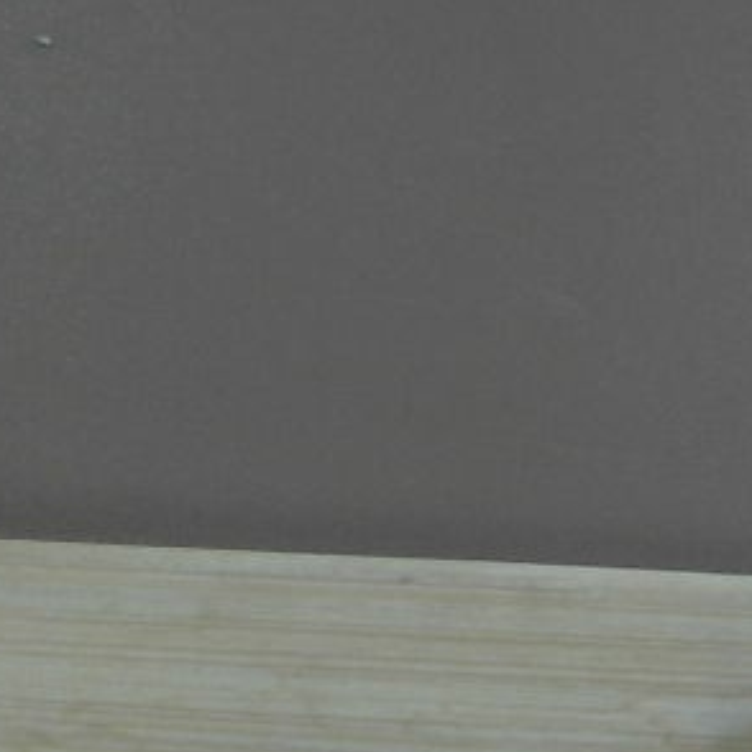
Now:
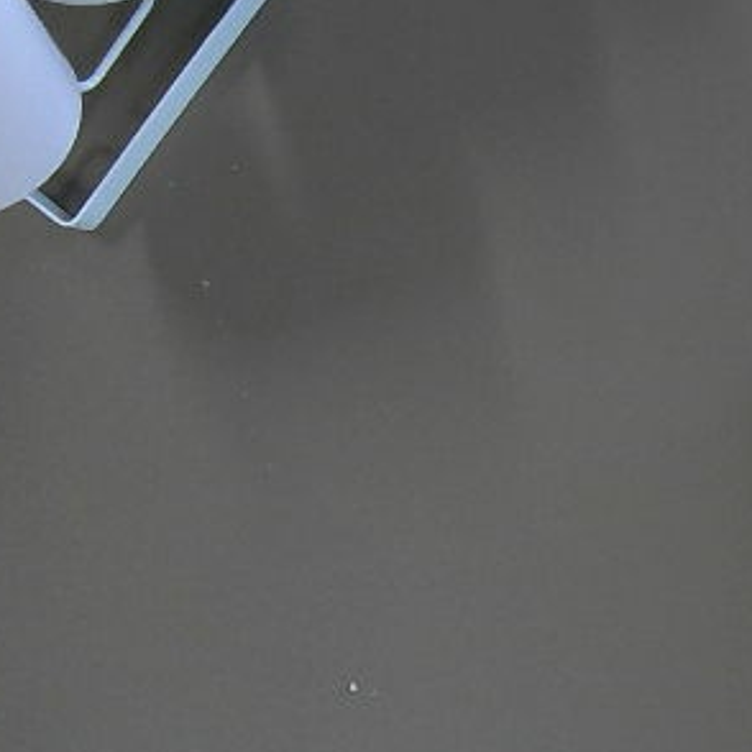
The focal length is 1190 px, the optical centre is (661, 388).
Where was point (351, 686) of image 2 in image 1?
out of view
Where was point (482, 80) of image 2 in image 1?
out of view
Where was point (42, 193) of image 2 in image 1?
out of view
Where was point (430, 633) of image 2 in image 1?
out of view
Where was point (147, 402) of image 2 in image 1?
out of view
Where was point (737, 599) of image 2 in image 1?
out of view
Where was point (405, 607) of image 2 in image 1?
out of view
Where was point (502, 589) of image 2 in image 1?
out of view
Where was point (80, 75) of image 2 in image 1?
out of view
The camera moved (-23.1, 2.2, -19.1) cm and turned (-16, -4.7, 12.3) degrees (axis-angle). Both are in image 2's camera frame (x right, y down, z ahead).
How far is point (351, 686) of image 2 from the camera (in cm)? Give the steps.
Match in image 1: out of view, so can't triangulate
Depth by eye ~ 42.0 cm
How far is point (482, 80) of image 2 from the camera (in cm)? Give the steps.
Match in image 1: out of view, so can't triangulate
Depth by eye ~ 41.6 cm
